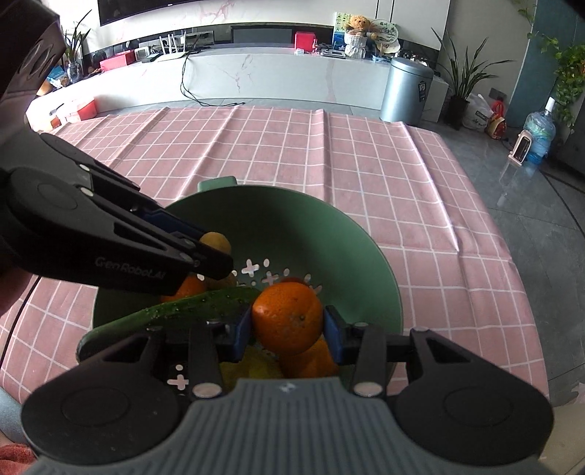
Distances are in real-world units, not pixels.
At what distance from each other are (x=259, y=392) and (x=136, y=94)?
6.789ft

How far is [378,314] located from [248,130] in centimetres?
38.5

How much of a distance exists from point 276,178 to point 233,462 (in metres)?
0.343

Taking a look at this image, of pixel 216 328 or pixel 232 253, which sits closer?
pixel 216 328

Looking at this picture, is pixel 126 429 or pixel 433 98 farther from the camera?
pixel 433 98

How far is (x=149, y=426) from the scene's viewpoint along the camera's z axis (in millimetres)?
40

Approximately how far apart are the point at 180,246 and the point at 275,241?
130 mm

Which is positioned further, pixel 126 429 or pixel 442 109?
pixel 442 109

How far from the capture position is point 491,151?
1394mm

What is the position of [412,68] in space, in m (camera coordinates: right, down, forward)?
(0.642, -0.922, 1.096)

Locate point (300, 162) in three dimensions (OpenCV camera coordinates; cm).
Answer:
(1.6, -11.9, 37.9)

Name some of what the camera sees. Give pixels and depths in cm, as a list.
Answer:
- cucumber (190, 311): 14.8 cm
- pink checked cloth (366, 175): 37.0 cm

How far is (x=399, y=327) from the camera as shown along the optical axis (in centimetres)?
14.4

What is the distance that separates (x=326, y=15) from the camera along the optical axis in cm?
126.6

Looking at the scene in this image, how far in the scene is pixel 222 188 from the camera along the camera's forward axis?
21.2 cm

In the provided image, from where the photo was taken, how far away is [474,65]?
1242 millimetres

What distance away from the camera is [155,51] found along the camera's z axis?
1414 millimetres

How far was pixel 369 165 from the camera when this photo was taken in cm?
38.8
